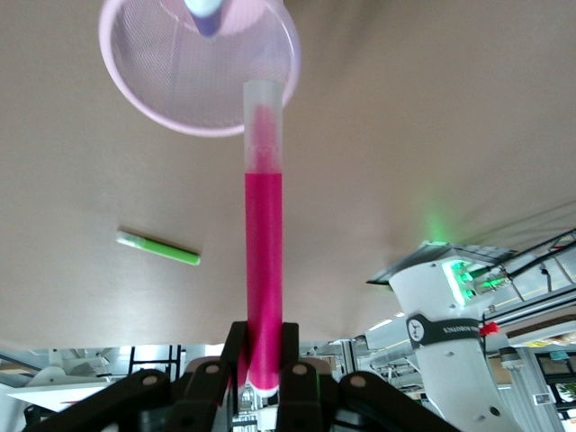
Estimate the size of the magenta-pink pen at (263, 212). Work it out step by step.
Actual size ≈ 12.8 cm
Edges: (263, 80), (263, 396)
Apparent size = 396 − 80 = 316 px
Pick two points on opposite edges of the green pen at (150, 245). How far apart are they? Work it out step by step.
Actual size ≈ 12.7 cm
Edges: (116, 235), (199, 261)
Apparent size = √((199 − 116)² + (261 − 235)²) = 87 px
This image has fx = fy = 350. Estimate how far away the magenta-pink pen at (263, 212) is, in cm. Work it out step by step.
Distance = focal length × actual size / apparent size = 350 × 12.8 / 316 = 14.2 cm
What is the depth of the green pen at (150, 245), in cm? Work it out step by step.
Distance = focal length × actual size / apparent size = 350 × 12.7 / 87 = 51.1 cm
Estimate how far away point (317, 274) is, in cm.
66.9
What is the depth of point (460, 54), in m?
0.28
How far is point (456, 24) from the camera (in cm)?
25.6
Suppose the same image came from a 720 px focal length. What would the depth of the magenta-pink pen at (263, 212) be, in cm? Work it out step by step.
Distance = focal length × actual size / apparent size = 720 × 12.8 / 316 = 29.2 cm
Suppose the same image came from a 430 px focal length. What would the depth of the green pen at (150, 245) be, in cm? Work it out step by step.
Distance = focal length × actual size / apparent size = 430 × 12.7 / 87 = 62.8 cm
